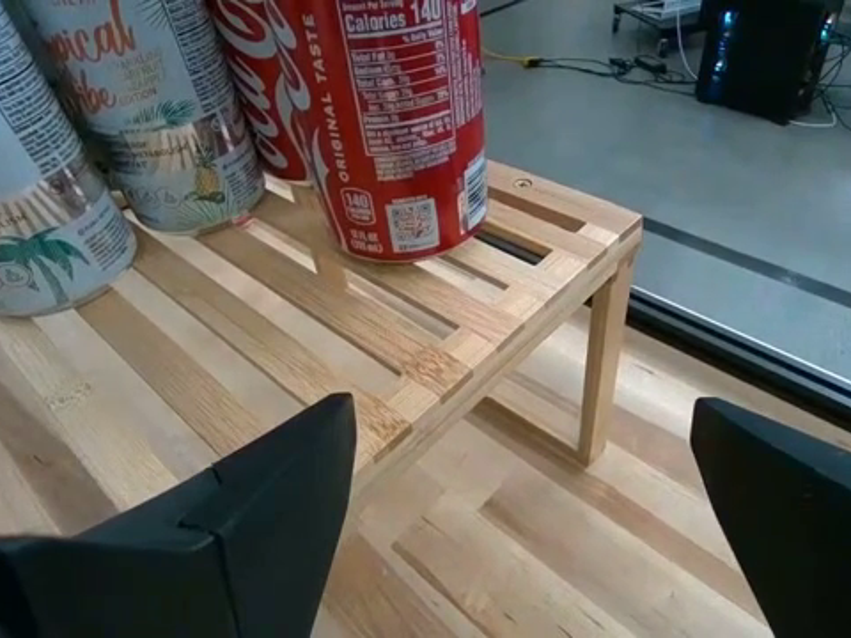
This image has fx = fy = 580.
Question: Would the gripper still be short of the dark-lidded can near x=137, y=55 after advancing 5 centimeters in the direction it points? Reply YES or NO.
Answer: YES

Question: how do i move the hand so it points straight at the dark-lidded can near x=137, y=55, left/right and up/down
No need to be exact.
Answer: 13 centimeters left, 7 centimeters up

